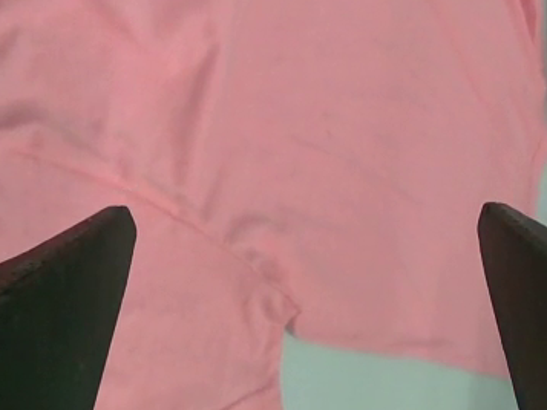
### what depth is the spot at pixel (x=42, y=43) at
26 centimeters from the camera.

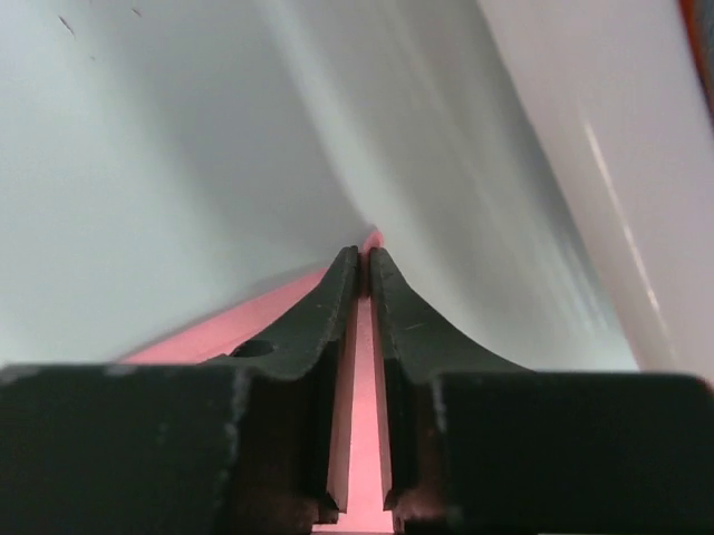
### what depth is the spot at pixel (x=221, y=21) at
15 centimeters from the camera.

